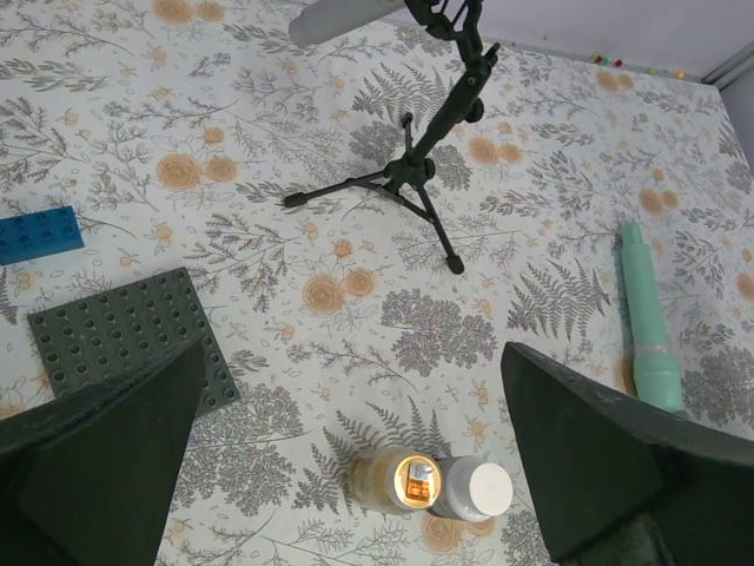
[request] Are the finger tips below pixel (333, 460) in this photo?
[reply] no
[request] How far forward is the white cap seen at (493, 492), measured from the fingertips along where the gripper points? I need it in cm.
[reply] 4.7cm
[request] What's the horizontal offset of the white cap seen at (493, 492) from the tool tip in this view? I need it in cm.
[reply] 10.5cm to the right
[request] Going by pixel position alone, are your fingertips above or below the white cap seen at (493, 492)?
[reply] above
